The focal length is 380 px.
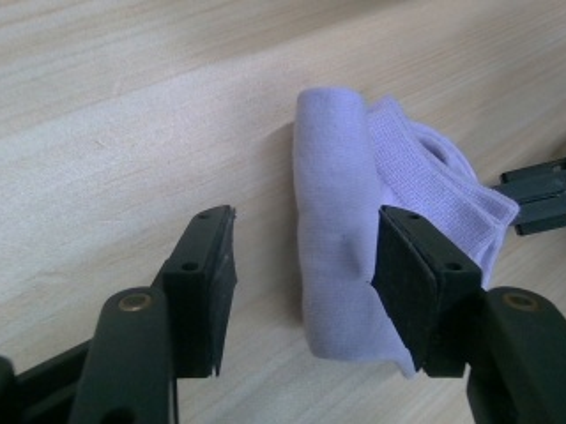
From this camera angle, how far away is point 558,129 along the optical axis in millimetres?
225

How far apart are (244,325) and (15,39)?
121 mm

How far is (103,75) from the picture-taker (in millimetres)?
127

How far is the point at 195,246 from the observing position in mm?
80

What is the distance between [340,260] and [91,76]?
10.1cm

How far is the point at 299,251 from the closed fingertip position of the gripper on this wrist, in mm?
19

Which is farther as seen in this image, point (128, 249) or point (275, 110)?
point (275, 110)

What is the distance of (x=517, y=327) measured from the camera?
62mm

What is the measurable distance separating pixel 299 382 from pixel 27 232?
0.106 m

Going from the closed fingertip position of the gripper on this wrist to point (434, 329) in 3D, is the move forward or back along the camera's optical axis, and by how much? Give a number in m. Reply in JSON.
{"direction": "back", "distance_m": 0.039}

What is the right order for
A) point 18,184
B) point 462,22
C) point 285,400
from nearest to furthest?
1. point 18,184
2. point 285,400
3. point 462,22

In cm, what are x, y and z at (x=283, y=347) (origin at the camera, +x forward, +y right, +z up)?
(14.3, 0.0, -5.1)

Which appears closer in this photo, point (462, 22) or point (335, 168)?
point (335, 168)

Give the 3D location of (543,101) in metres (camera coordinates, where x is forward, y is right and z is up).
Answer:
(0.222, 0.148, 0.063)

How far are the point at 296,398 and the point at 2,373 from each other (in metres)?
0.109

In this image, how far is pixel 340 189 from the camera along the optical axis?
11.7 cm

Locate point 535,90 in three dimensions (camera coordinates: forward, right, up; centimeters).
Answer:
(22.0, 14.2, 6.8)

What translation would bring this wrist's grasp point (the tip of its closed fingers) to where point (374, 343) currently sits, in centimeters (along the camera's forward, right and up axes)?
(0.8, 2.2, -3.5)

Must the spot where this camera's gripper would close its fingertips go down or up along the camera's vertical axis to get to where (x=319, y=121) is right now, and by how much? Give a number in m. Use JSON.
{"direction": "up", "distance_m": 0.036}

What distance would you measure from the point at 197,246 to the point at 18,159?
2.98 inches

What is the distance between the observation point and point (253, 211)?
0.472ft

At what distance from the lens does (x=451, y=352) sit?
0.075 meters

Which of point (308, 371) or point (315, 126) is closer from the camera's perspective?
point (315, 126)

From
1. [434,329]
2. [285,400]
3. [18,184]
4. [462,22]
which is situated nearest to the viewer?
[434,329]

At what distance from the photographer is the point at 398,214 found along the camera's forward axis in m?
0.094

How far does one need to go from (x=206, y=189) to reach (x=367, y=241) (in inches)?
2.40

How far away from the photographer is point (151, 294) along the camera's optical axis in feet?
0.225
